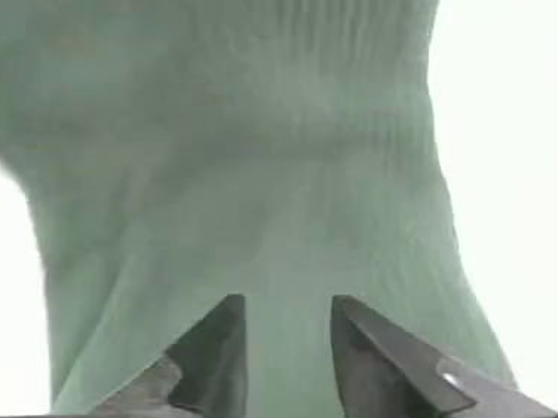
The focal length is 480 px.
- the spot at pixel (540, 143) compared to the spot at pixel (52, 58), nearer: spot at pixel (52, 58)
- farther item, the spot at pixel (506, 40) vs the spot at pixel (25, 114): spot at pixel (506, 40)
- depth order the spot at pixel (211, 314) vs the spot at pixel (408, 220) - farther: spot at pixel (408, 220)
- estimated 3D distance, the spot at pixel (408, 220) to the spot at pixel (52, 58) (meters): 0.17
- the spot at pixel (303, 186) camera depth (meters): 0.23
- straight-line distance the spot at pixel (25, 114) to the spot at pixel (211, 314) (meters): 0.18
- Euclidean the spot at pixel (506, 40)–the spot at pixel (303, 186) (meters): 0.14
